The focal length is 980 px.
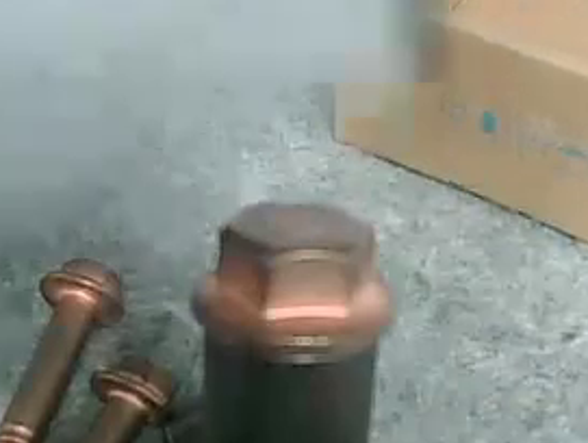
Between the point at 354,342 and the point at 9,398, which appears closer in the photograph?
the point at 354,342

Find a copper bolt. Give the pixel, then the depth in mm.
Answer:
(291, 279), 96 mm

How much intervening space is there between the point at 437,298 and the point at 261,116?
84mm

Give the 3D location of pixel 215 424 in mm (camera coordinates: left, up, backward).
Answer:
(9, -22, -107)

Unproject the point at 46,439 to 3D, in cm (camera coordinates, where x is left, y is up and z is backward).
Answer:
(5.4, -4.7, -21.2)

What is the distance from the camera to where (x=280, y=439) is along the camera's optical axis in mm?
102

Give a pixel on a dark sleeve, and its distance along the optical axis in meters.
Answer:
(283,422), 0.101 meters

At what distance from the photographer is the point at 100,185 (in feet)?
0.89

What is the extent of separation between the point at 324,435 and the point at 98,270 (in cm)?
14.0

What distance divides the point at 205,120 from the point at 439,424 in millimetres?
121

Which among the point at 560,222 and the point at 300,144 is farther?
the point at 300,144

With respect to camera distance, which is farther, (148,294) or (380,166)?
(380,166)

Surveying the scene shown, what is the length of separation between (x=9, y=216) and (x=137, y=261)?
0.04 m

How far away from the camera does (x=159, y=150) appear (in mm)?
279

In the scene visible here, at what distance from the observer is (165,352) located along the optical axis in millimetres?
229

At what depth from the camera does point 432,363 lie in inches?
8.85

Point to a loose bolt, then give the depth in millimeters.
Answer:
[50,376], 215 millimeters

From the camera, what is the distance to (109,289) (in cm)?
23.0

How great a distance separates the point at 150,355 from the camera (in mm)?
229

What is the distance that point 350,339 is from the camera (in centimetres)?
9.9
